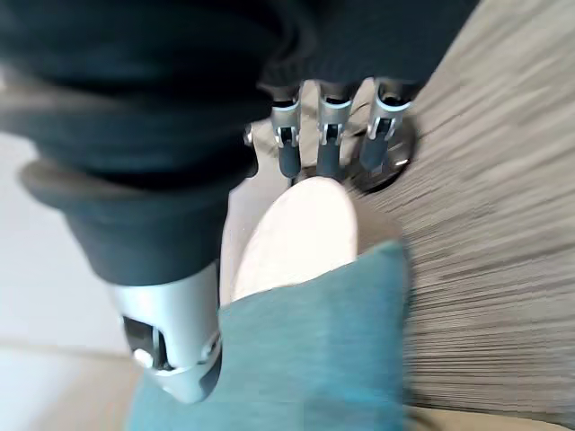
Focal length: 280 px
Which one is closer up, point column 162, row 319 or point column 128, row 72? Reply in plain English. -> Point column 128, row 72 is closest.
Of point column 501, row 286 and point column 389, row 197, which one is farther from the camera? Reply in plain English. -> The farther one is point column 389, row 197.
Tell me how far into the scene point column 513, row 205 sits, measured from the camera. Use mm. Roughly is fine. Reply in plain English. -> Around 601 mm.
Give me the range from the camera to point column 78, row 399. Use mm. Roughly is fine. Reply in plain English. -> 776 mm, roughly.
